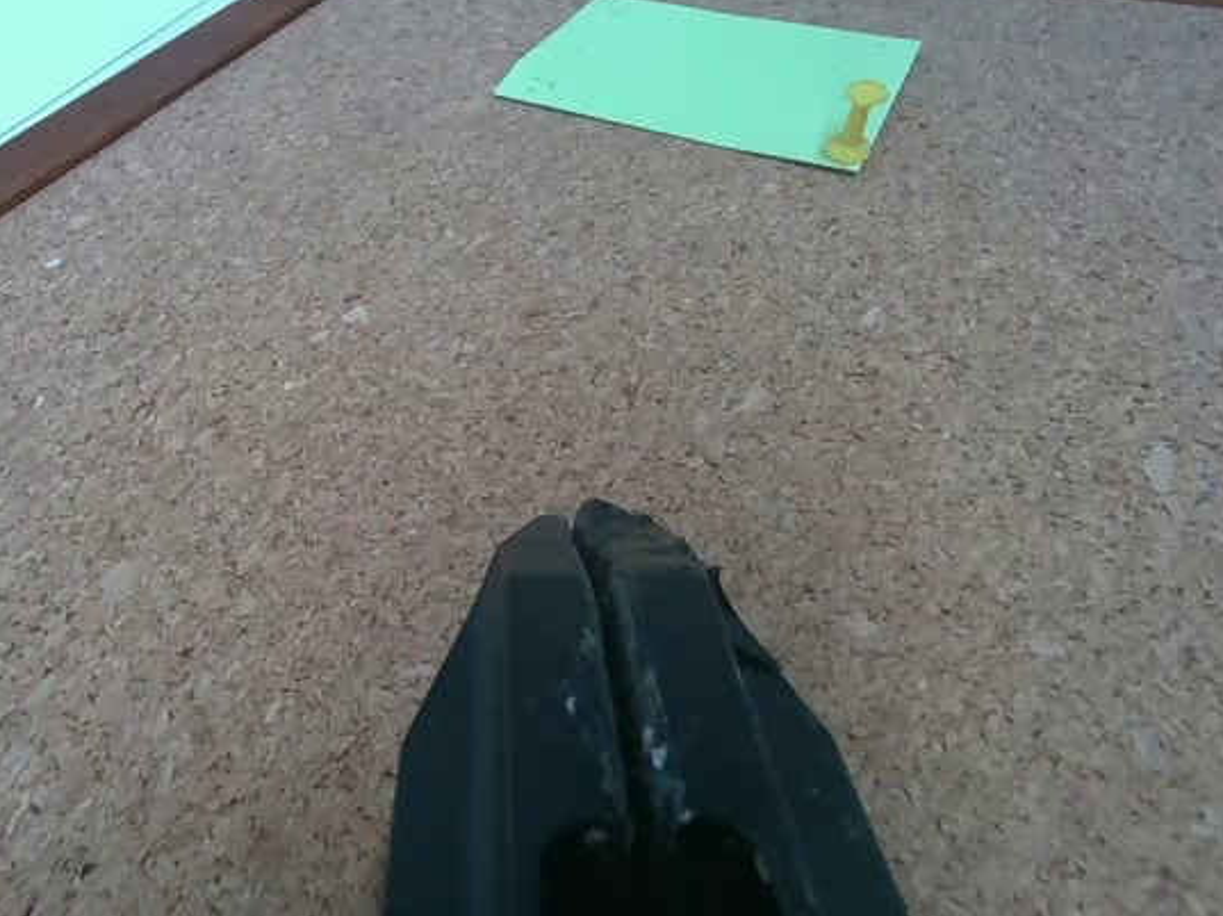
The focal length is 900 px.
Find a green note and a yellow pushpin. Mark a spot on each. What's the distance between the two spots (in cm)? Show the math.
Green note: at (718, 78), depth ≈ 18.0 cm
Yellow pushpin: at (846, 146), depth ≈ 16.0 cm
Gap in the image plane ≈ 2.8 cm
Depth gap = 18.0 − 16.0 = 2.0 cm
Distance = √(gap in the image plane² + depth gap²) = √(2.8² + 2.0²) = 3.4 cm
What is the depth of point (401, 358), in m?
0.132
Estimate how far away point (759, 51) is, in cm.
18.6
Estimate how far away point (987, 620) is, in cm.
9.9
